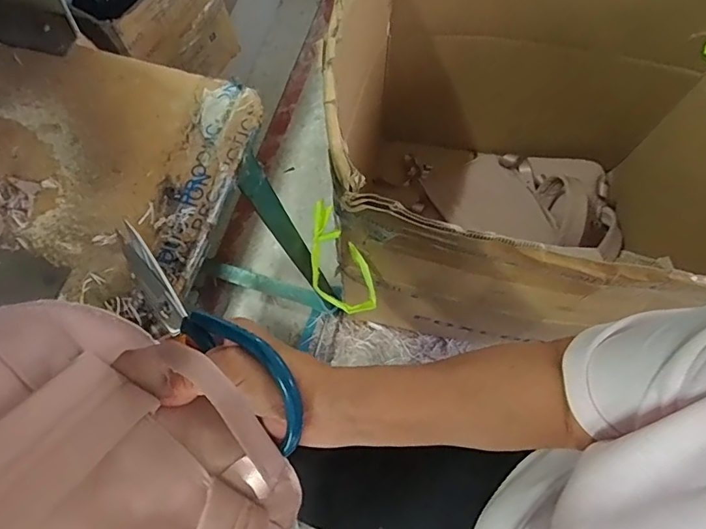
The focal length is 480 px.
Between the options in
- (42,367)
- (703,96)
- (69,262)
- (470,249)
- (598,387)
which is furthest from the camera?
(703,96)

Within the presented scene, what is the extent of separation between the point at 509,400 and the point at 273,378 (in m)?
0.160

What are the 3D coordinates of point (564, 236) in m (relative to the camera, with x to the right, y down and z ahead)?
(0.451, -0.060, 1.039)

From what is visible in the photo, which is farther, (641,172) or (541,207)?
(641,172)

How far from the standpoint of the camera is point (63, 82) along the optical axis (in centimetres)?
41.3

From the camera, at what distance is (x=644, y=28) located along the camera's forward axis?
835 millimetres

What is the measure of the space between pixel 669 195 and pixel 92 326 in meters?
1.298

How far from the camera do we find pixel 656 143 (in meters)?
1.087

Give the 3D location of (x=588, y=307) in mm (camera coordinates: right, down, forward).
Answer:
(309, 56, 640)

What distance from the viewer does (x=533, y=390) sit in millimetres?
330

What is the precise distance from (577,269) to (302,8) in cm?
127.4

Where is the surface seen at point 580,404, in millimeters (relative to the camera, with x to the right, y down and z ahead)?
(152, 94, 325)

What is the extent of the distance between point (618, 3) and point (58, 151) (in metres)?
0.901

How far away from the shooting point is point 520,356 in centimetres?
34.7

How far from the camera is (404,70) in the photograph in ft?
3.373

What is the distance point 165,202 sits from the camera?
37.3 cm

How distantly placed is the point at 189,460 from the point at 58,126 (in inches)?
11.98

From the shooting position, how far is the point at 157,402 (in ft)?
0.896

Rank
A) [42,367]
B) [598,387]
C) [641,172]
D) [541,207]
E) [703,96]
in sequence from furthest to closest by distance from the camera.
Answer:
[641,172] > [541,207] > [703,96] > [598,387] > [42,367]

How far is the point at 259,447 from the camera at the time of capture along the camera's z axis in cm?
26.4

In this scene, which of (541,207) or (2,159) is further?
(541,207)

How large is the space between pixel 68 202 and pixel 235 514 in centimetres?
27.0

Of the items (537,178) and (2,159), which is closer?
(2,159)
